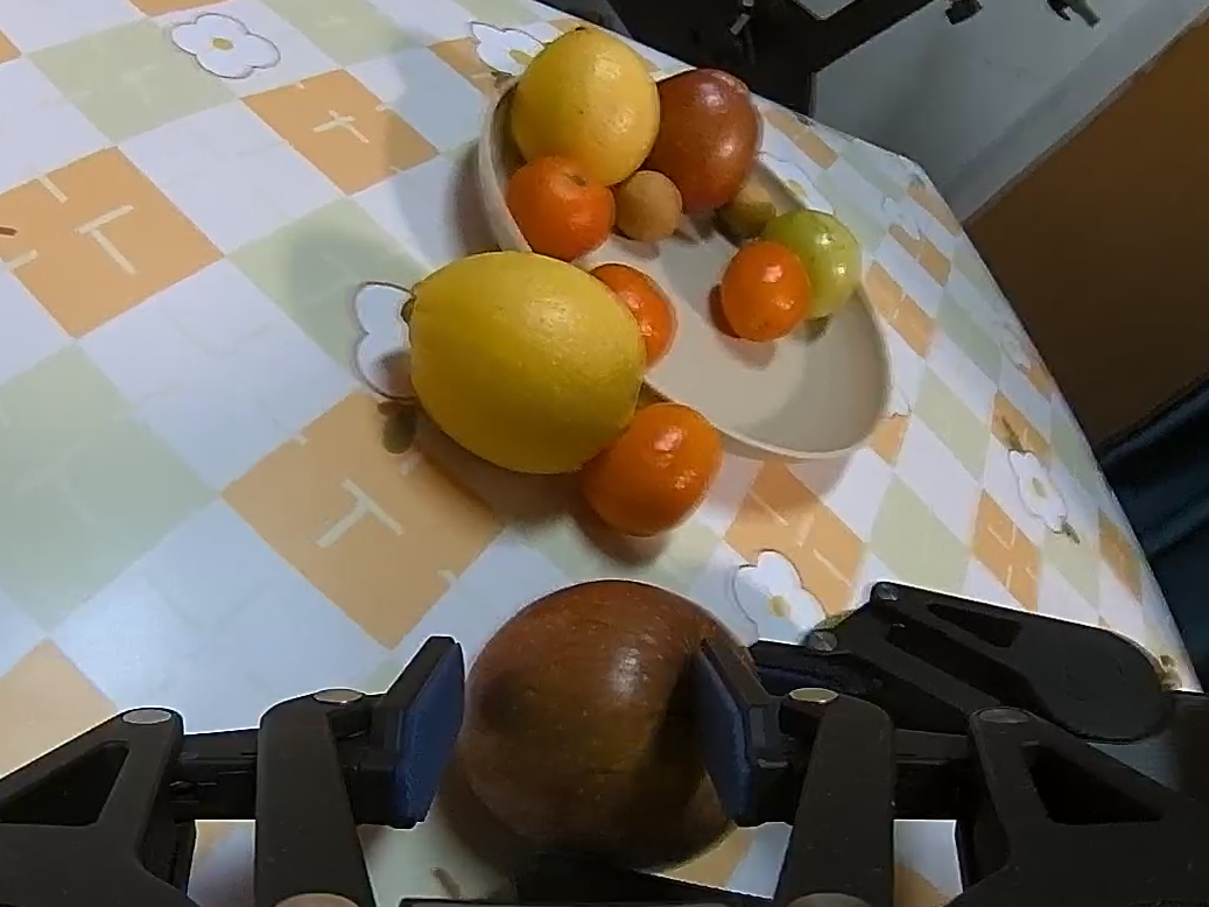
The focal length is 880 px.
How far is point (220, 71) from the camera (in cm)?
27.0
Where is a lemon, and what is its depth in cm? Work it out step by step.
Position in the image: (521, 346)
Edges: (409, 339), (639, 385)
Span in pixels = √((639 − 409)² + (385 − 339)²) = 235 px
True span ≈ 6.0 cm
Depth = focal length × true span ÷ span in pixels = 880 × 6.0 ÷ 235 = 22.5 cm
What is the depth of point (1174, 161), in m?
0.72
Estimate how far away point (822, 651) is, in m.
0.21
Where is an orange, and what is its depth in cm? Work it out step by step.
Position in the image: (651, 478)
Edges: (606, 522), (705, 419)
Span in pixels = √((705 − 606)² + (522 − 419)²) = 143 px
True span ≈ 4.1 cm
Depth = focal length × true span ÷ span in pixels = 880 × 4.1 ÷ 143 = 25.2 cm
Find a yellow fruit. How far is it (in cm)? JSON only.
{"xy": [587, 99], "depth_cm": 29.2}
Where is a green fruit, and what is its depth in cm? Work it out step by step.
Position in the image: (813, 236)
Edges: (793, 211), (846, 301)
Span in pixels = √((846 − 793)² + (301 − 211)²) = 104 px
True span ≈ 4.5 cm
Depth = focal length × true span ÷ span in pixels = 880 × 4.5 ÷ 104 = 38.1 cm
